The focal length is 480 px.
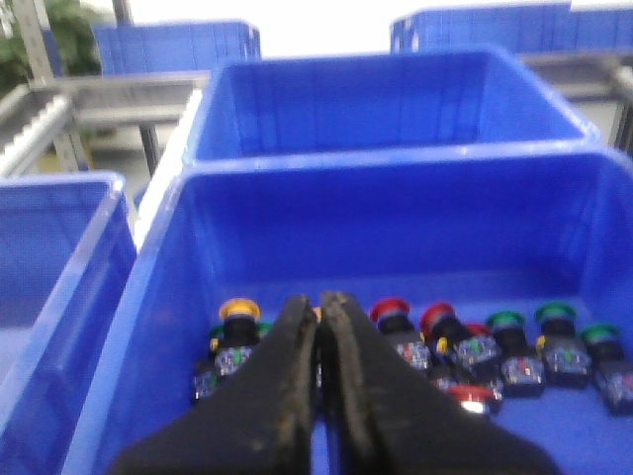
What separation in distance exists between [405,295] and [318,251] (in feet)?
0.354

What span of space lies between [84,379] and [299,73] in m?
0.538

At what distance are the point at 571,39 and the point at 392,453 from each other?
166.3 cm

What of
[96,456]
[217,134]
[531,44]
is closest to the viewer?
[96,456]

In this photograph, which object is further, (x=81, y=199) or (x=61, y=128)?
(x=61, y=128)

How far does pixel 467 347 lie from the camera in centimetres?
41.9

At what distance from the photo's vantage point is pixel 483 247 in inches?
21.23

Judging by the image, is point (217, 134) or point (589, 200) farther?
point (217, 134)

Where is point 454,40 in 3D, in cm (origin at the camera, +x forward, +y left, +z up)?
(142.5, -40.0, 51.2)

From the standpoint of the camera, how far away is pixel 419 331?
0.480 m

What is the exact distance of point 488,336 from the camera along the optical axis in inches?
18.26

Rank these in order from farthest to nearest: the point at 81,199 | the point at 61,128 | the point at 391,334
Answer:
1. the point at 61,128
2. the point at 81,199
3. the point at 391,334

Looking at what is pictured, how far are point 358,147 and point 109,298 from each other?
0.518 m

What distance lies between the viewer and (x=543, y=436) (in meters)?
0.411

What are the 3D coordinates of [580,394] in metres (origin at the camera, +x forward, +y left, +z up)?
(0.439, -0.236, -0.160)

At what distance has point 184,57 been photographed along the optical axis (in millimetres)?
1439

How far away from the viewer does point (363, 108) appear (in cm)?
78.0

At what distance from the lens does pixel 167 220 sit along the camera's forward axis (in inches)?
16.15

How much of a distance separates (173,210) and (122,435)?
0.630ft

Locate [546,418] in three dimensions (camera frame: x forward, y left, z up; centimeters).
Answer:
(42.4, -19.9, -17.6)

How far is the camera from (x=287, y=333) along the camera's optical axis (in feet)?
0.330

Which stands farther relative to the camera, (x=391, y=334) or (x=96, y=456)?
(x=391, y=334)

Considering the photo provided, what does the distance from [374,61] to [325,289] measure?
37.6cm
